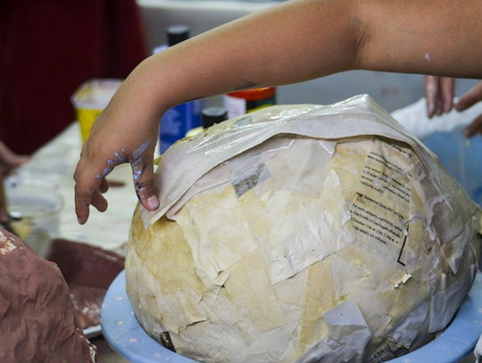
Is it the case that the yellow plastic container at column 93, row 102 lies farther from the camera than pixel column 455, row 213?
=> Yes.
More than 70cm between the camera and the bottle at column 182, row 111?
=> Yes.
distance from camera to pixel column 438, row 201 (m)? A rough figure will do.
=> 1.08
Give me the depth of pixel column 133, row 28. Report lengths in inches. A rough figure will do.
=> 88
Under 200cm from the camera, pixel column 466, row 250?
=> Yes.
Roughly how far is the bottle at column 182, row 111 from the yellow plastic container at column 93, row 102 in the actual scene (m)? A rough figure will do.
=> 0.22
